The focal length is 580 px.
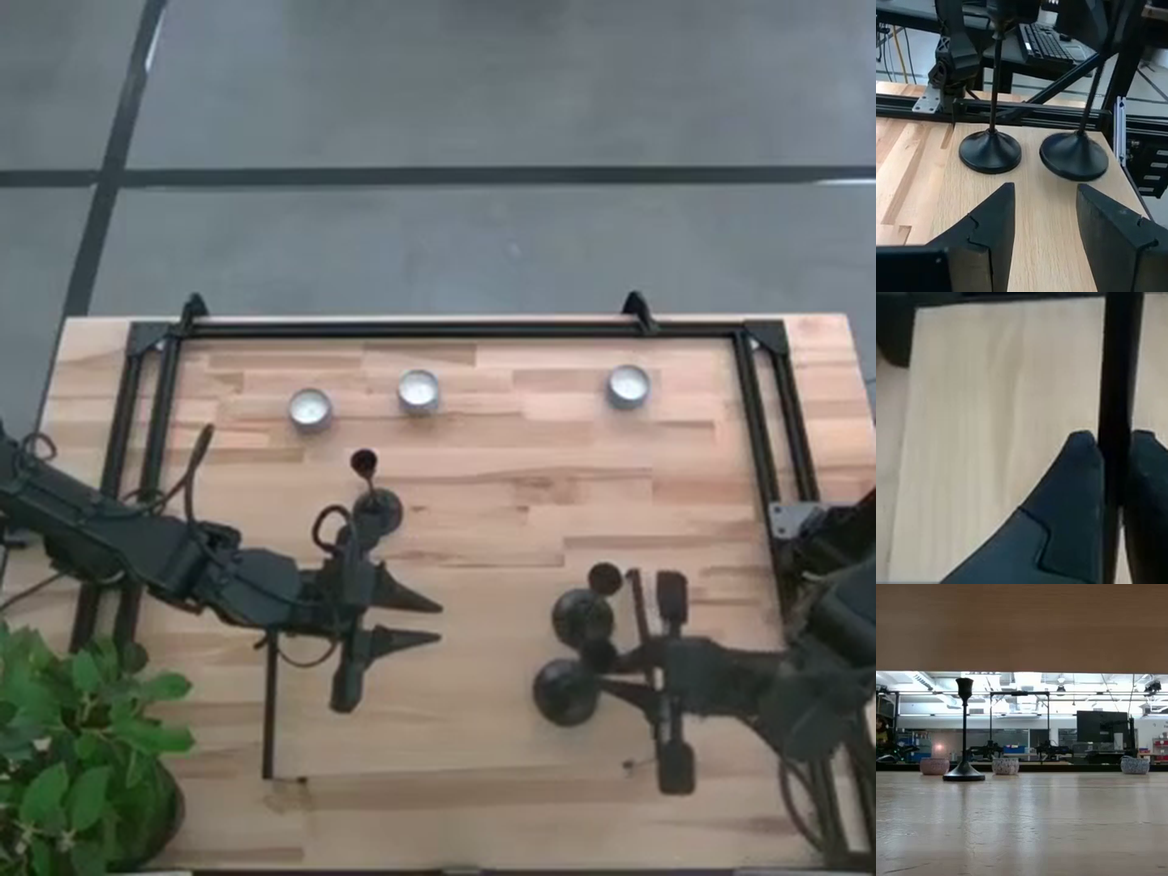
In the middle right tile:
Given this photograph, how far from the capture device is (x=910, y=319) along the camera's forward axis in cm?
56.2

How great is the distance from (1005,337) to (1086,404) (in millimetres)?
86

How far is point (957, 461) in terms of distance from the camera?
0.302m

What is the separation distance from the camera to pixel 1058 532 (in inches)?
2.77

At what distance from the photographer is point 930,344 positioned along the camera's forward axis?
1.251 ft

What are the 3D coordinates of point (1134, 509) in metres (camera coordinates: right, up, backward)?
(0.017, -0.011, -0.089)

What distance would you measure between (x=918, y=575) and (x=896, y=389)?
0.351 metres

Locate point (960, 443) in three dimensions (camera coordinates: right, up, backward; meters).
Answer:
(-0.031, -0.002, -0.312)

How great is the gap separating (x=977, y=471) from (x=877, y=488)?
0.689 feet

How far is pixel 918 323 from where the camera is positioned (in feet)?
1.313

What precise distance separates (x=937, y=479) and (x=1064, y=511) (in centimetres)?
22.4

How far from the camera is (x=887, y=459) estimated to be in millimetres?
508

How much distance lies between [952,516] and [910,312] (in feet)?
1.075

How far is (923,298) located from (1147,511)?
0.498 meters

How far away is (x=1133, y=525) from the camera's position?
0.091m

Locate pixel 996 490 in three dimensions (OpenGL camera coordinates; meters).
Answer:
(-0.012, -0.024, -0.287)

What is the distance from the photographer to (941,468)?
11.79 inches

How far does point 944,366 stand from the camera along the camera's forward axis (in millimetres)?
364
